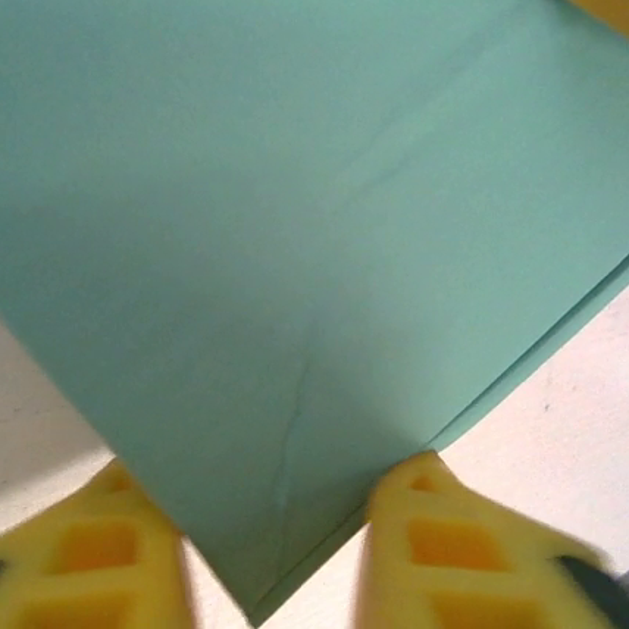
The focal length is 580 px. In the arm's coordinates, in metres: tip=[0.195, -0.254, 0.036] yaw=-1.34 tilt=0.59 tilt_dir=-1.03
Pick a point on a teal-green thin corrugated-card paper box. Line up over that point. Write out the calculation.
Teal-green thin corrugated-card paper box: at (287, 187)
Where the gripper would land: (286, 490)
Error right in the image ≈ -0.004 m
Error up in the image ≈ 0.049 m
Image right, in the arm's axes = (cos(yaw), sin(yaw)) = (cos(-1.34), sin(-1.34)) = (0.229, -0.973)
Image up, in the arm's axes = (-sin(yaw), cos(yaw)) = (0.973, 0.229)
Move = error right · image right + error up · image up = -0.004 · (0.229, -0.973) + 0.049 · (0.973, 0.229) = (0.047, 0.015) m
Goal = tip + move = (0.195, -0.254) + (0.047, 0.015) = (0.242, -0.239) m
Distance to move = √(0.047² + 0.015²) = 0.049 m
Already lined up (within 0.02 m)? 0.049 ≥ 0.02, so no
